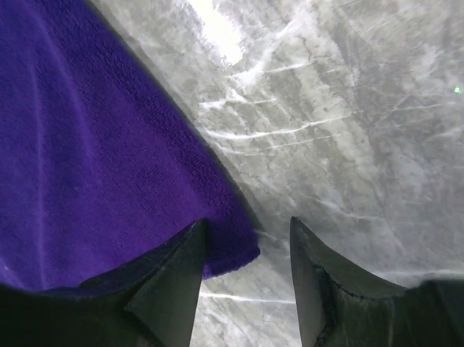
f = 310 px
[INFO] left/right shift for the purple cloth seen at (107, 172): left: 7.7cm
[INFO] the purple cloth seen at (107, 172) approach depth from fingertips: 3.2cm
